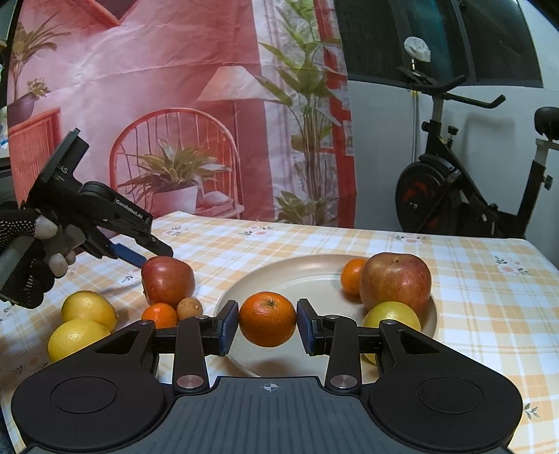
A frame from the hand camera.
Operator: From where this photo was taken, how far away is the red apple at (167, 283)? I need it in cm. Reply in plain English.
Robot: The red apple at (167, 283) sits 24.1 cm from the camera.
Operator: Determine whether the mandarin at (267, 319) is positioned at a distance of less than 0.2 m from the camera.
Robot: Yes.
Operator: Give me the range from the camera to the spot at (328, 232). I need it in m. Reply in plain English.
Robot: The spot at (328, 232) is at a depth of 0.448 m.
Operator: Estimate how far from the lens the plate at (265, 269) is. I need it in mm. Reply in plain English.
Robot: From the lens, the plate at (265, 269) is about 288 mm away.
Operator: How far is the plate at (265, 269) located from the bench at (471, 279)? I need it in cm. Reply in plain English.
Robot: The distance separating the plate at (265, 269) and the bench at (471, 279) is roughly 25.5 cm.
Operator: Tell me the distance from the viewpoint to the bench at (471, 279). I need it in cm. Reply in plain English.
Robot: The bench at (471, 279) has a depth from the camera of 24.5 cm.
